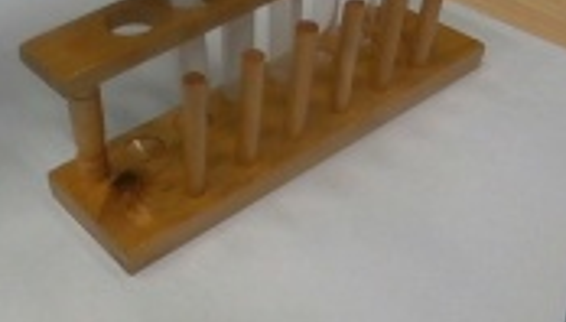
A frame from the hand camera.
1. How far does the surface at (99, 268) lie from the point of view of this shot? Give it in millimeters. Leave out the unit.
296
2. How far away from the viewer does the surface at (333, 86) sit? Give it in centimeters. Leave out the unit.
35.7
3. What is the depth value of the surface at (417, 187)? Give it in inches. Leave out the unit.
13.7
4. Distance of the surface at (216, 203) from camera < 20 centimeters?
No.
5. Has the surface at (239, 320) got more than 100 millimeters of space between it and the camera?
Yes.
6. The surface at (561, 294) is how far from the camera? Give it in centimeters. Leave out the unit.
30.3
